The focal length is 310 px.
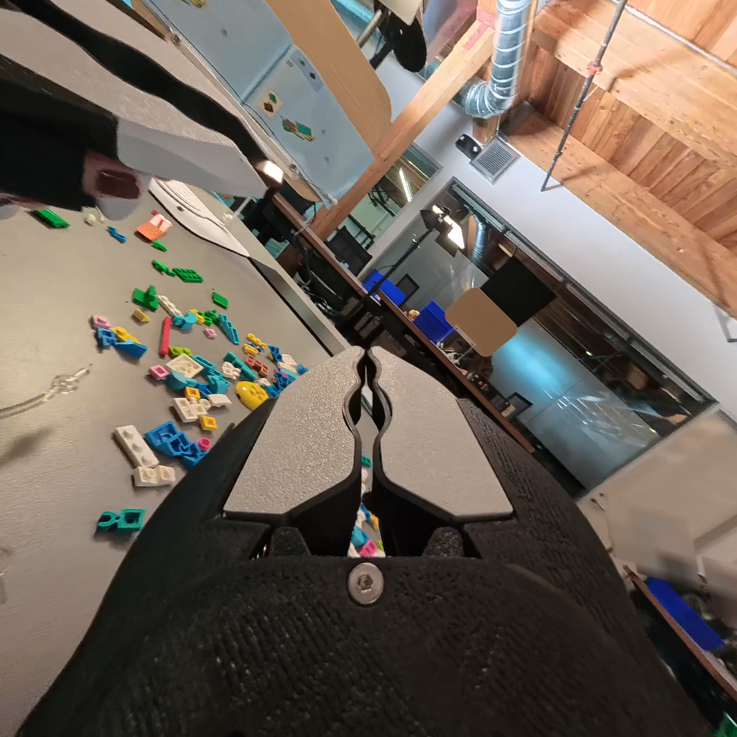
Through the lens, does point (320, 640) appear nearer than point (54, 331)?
Yes

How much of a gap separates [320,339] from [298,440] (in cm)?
46.6

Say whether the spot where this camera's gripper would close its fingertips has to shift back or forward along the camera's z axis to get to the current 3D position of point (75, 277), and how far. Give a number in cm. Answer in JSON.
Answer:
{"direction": "forward", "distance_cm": 5.9}

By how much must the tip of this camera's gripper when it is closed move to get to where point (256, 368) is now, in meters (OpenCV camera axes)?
(-0.106, 0.010, 0.148)

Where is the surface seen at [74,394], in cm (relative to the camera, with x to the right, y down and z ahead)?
(-13.9, 1.2, 14.6)

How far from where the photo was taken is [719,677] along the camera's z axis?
1305 mm

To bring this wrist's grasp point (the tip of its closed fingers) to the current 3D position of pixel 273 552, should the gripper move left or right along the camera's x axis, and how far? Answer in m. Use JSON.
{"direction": "left", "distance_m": 0.017}

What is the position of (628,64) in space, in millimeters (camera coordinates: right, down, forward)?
(1855, -2170, 2208)

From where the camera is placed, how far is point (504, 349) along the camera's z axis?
370.2cm

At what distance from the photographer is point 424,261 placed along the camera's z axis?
396.0 cm

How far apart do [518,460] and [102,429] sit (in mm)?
174

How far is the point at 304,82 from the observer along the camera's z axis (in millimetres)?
475

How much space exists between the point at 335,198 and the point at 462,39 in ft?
10.556

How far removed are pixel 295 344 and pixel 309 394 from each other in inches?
13.50

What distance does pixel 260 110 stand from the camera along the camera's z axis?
0.463m

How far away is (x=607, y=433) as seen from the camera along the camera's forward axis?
339.9cm

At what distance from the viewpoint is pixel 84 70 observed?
0.331 feet

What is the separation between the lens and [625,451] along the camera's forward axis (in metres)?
3.346

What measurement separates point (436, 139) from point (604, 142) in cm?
179.5

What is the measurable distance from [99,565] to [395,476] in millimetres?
117

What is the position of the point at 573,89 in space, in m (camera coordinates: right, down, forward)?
(1.973, -2.682, 2.973)

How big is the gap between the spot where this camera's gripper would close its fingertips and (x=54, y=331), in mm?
166

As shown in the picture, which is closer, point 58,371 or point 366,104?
point 58,371

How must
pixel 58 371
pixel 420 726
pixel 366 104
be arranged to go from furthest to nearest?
pixel 366 104
pixel 58 371
pixel 420 726

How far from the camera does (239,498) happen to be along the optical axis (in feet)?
0.215

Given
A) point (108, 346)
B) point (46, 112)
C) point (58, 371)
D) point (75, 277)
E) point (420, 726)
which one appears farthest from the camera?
point (75, 277)

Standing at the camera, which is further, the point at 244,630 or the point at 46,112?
the point at 46,112
